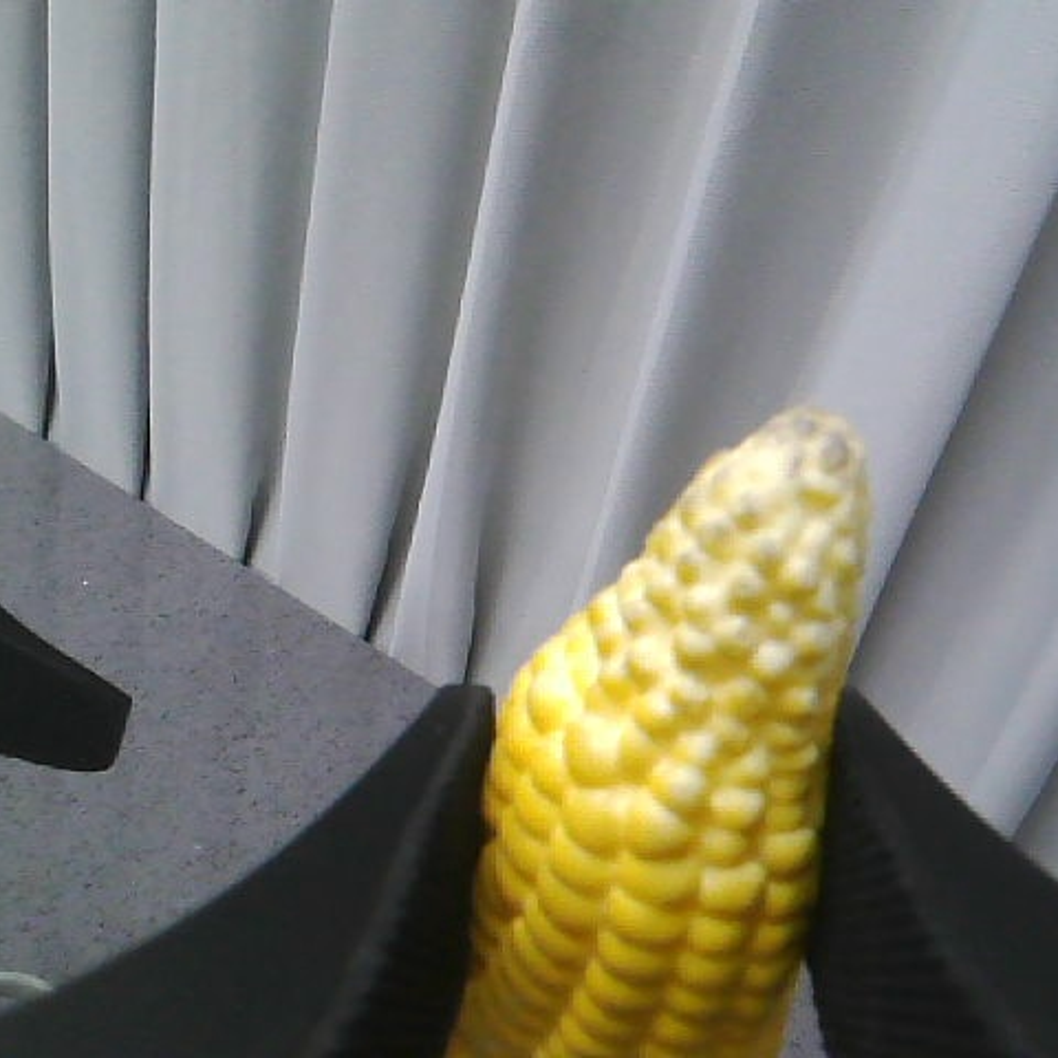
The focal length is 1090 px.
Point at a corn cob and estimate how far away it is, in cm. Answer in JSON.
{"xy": [655, 803], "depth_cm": 9.3}
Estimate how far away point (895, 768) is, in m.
0.096
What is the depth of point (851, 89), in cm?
53.9
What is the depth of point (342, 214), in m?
0.691
